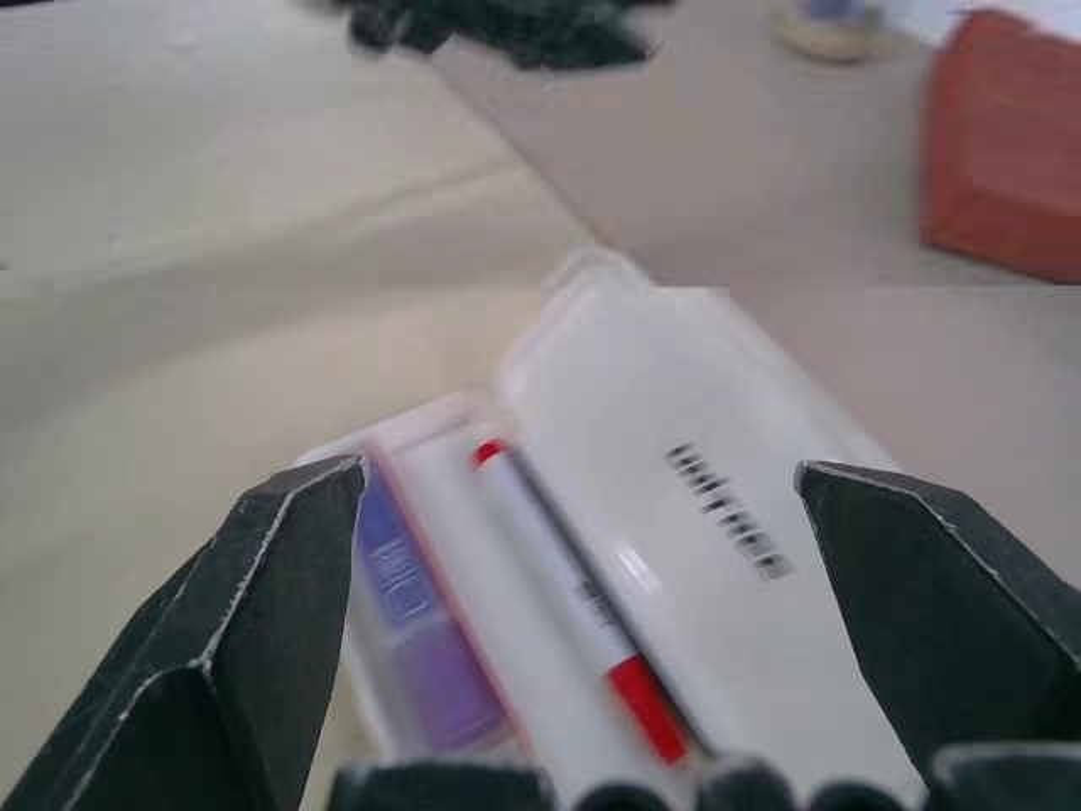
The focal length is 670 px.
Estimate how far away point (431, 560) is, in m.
0.244
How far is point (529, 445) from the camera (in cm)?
26.5
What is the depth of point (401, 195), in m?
0.376
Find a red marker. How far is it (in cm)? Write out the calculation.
Position in the image: (620, 666)
Edge pixels: (480, 446), (680, 757)
Size in pixels = sqrt((680 - 480)^2 + (757 - 446)^2) = 370 px
True size: about 12.8 cm
Depth = focal length * true size / size in pixels = 670 * 12.8 / 370 = 23.2 cm
